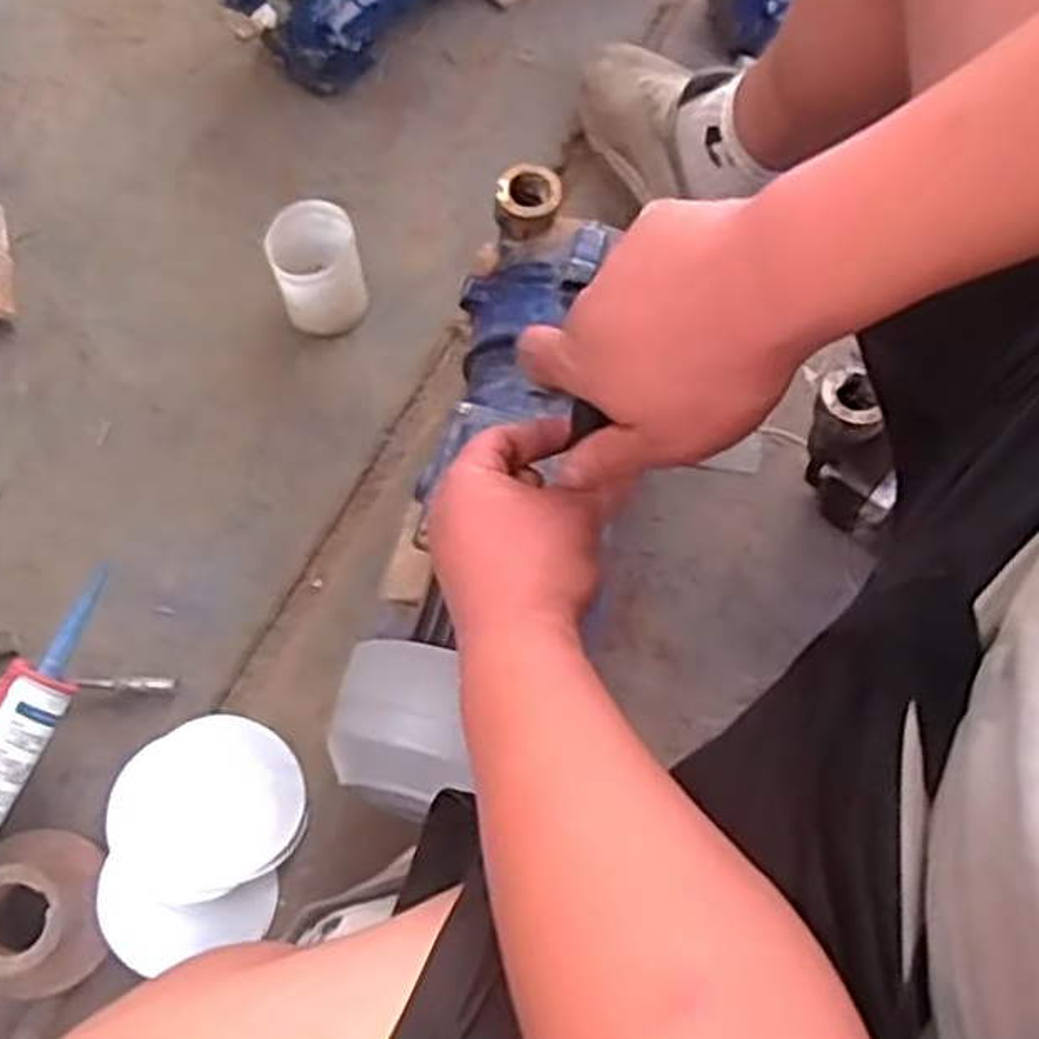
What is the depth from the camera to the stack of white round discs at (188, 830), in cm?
81.4
